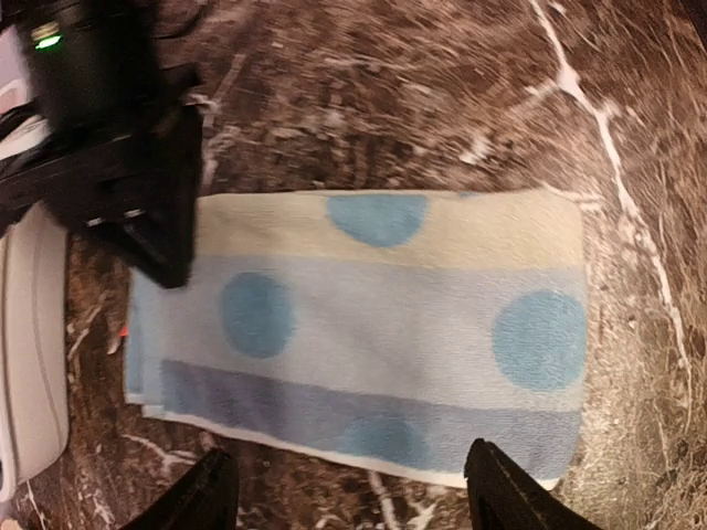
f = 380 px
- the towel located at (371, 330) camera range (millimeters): 170
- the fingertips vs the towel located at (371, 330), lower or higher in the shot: lower
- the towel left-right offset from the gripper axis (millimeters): right 10
